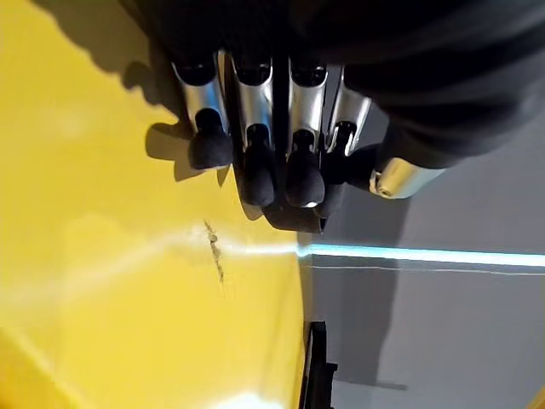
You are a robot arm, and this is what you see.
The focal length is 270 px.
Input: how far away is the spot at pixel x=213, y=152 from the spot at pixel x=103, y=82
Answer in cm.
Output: 3.6 cm
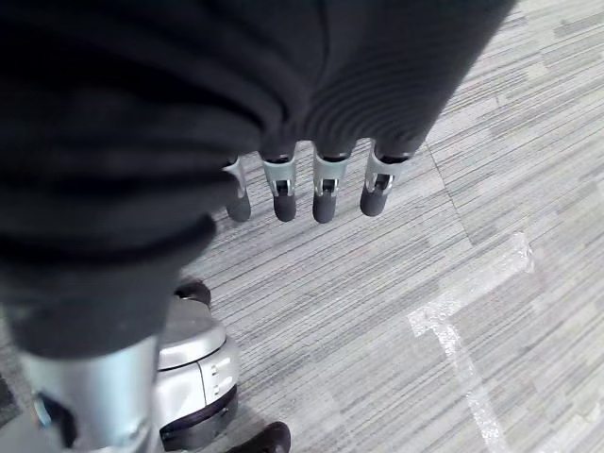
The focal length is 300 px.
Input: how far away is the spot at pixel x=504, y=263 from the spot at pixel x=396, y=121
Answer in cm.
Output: 74.6 cm
